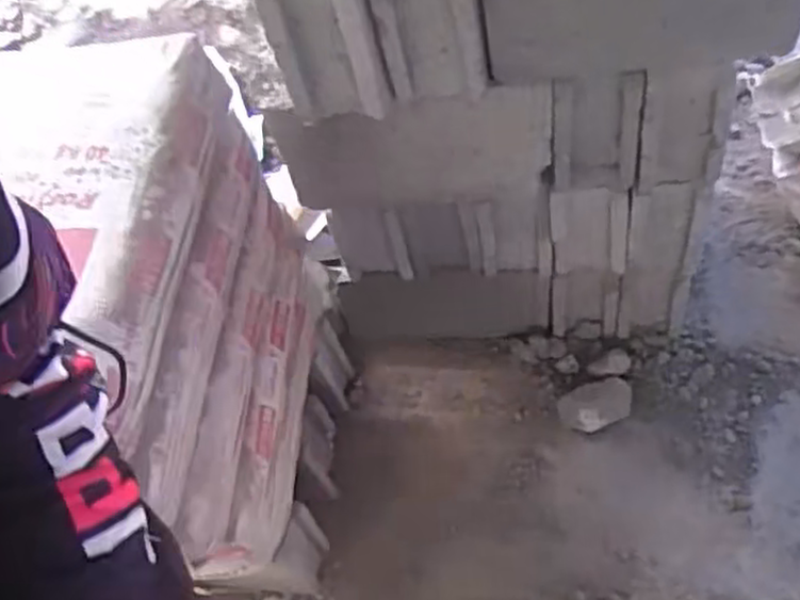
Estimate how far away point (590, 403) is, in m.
1.41
